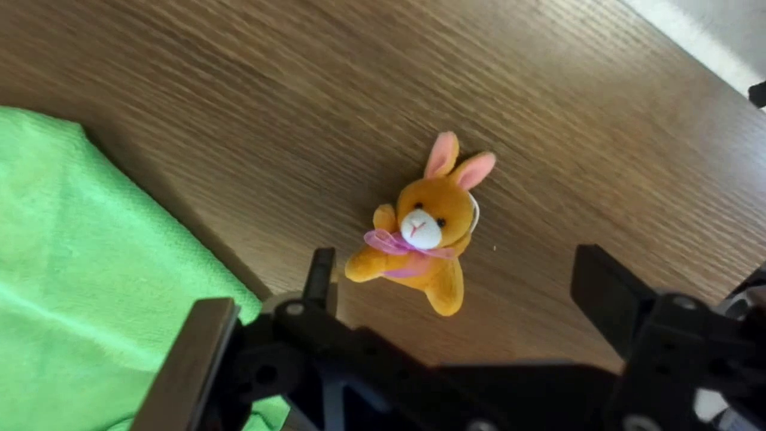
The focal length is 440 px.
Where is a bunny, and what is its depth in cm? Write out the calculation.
Position in the image: (428, 227)
Endpoints: (403, 284), (458, 143)
Apparent size = √((458 − 403)² + (284 − 143)²) = 151 px
Real size ≈ 7.4 cm
Depth = focal length × real size ÷ apparent size = 440 × 7.4 ÷ 151 = 21.6 cm
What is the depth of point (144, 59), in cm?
19.5
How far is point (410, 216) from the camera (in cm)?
20.3
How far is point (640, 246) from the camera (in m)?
0.253
